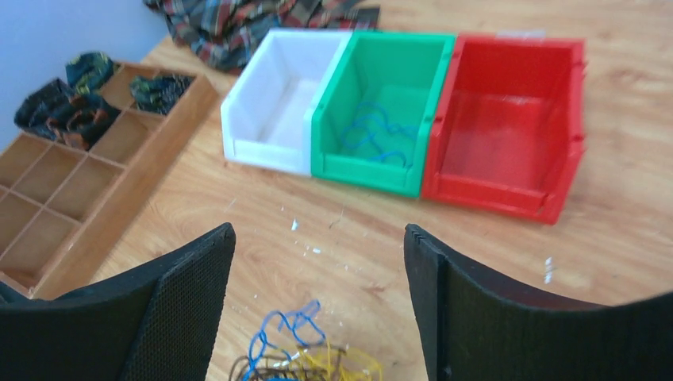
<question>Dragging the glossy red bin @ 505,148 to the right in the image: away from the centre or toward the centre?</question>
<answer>away from the centre</answer>
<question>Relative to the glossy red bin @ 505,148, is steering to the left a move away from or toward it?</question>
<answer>away from</answer>
